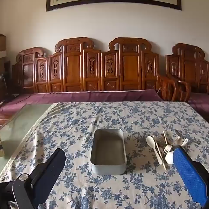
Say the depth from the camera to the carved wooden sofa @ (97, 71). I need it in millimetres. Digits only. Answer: 1572
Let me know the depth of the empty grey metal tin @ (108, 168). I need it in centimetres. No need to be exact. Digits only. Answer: 39
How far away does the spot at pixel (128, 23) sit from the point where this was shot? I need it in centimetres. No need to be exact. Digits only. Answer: 141
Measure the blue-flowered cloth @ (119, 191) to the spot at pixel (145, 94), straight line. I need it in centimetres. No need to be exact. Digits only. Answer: 118
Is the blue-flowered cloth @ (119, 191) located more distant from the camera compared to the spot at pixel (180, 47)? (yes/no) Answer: No.
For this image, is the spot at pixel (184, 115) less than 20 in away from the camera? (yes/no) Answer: No.
